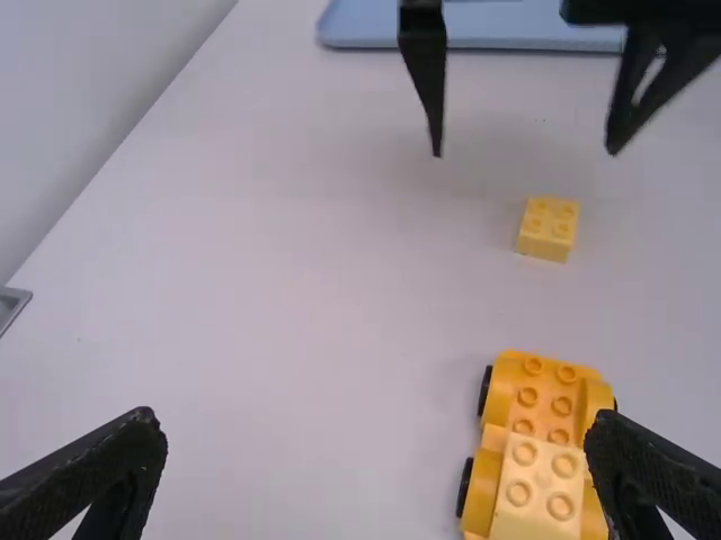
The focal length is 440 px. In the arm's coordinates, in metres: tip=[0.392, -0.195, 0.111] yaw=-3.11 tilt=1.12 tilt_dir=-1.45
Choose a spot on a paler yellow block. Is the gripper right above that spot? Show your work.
Paler yellow block: at (540, 487)
Going straight down, the gripper lands at: (428, 527)
Offset right in the image ≈ 0.048 m
Offset up in the image ≈ 0.007 m
Image right, in the arm's axes = (cos(yaw), sin(yaw)) = (cos(-3.11), sin(-3.11)) = (-1.000, -0.032)
Image up, in the arm's axes = (-sin(yaw), cos(yaw)) = (0.032, -1.000)
Move = offset right × image right + offset up × image up = 0.048 × (-1.000, -0.032) + 0.007 × (0.032, -1.000) = (-0.048, -0.009) m
Goal = tip + move = (0.392, -0.195) + (-0.048, -0.009) = (0.344, -0.204) m
Distance to move = √((-0.048)² + (-0.009)²) = 0.049 m
Lined up (within 0.02 m)? 0.049 ≥ 0.02, so no
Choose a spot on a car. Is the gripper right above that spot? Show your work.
Car: at (562, 398)
Going straight down, the gripper lands at: (428, 527)
Offset right in the image ≈ 0.070 m
Offset up in the image ≈ 0.049 m
Image right, in the arm's axes = (cos(yaw), sin(yaw)) = (cos(-3.11), sin(-3.11)) = (-1.000, -0.032)
Image up, in the arm's axes = (-sin(yaw), cos(yaw)) = (0.032, -1.000)
Move = offset right × image right + offset up × image up = 0.070 × (-1.000, -0.032) + 0.049 × (0.032, -1.000) = (-0.068, -0.051) m
Goal = tip + move = (0.392, -0.195) + (-0.068, -0.051) = (0.324, -0.246) m
Distance to move = √((-0.068)² + (-0.051)²) = 0.085 m
Lined up (within 0.02 m)? 0.085 ≥ 0.02, so no
